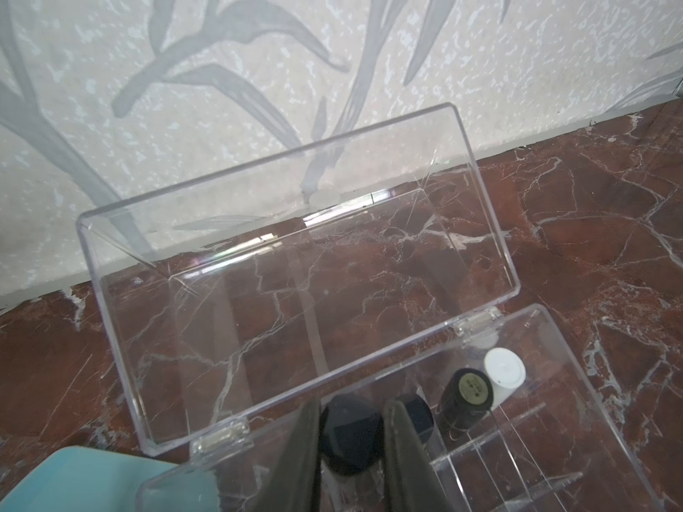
Of pixel (210, 109) and the dark tube at (468, 392), the one sitting further away is pixel (210, 109).
The nearer to the camera, of the black lipstick at (353, 439) and pixel (413, 300), is the black lipstick at (353, 439).
Of pixel (456, 321) and pixel (505, 107), the one in front from the camera's view is pixel (456, 321).
Along the camera's viewing axis, pixel (30, 236) is 30.6 cm out.
